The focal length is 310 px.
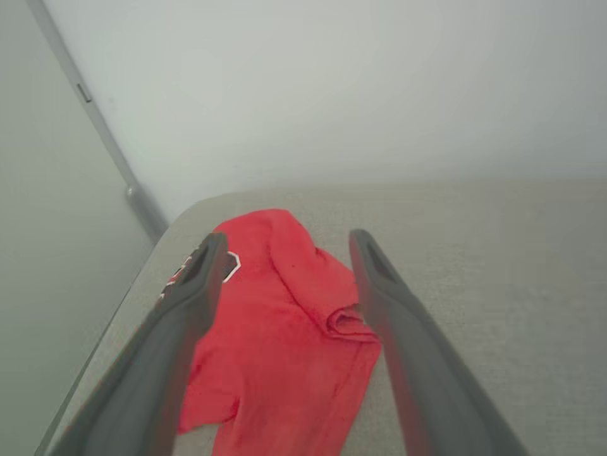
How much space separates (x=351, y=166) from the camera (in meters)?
0.605

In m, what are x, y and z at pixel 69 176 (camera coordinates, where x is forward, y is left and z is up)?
(0.518, 0.404, 0.089)

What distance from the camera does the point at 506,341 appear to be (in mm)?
231

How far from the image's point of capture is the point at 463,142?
1.785 feet

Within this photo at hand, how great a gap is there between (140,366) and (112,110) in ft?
2.180

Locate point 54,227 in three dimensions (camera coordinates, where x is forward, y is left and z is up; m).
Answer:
(0.490, 0.407, 0.001)

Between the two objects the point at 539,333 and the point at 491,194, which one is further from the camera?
the point at 491,194

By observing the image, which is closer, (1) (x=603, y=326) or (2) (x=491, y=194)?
(1) (x=603, y=326)

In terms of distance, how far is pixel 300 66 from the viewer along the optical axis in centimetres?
49.0

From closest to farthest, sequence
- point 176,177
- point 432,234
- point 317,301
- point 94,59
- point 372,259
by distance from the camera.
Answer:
point 372,259 < point 317,301 < point 432,234 < point 94,59 < point 176,177

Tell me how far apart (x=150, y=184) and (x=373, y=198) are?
0.538 metres

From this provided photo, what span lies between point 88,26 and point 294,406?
62.6 centimetres

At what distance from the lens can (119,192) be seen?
640mm

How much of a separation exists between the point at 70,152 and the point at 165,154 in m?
0.167

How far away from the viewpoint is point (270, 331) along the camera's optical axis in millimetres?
208

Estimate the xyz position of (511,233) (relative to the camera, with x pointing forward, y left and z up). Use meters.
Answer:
(0.312, -0.211, -0.006)

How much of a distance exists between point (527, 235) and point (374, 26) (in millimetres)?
352

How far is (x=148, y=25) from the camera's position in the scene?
0.468 m

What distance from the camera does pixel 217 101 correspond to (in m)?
0.544

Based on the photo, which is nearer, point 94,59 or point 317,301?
point 317,301

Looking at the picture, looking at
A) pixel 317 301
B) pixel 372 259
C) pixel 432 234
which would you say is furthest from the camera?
pixel 432 234

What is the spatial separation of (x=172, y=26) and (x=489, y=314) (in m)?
0.568

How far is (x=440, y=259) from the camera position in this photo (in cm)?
29.7
